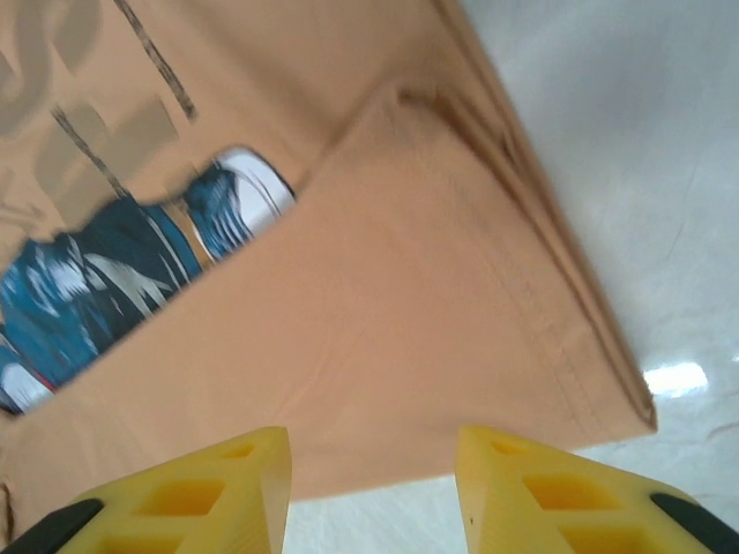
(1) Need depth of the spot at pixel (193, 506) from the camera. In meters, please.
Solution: It's about 0.072 m away.
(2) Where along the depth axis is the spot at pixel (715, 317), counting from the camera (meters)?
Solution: Its depth is about 0.125 m.
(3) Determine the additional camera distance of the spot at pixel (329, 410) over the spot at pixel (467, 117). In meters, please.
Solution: Roughly 0.065 m farther from the camera.
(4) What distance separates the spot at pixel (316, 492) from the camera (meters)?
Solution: The spot at pixel (316, 492) sits about 0.222 m away.
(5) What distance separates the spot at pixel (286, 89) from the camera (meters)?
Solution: It's roughly 0.152 m from the lens.
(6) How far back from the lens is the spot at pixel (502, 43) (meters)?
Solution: Roughly 0.122 m from the viewpoint.
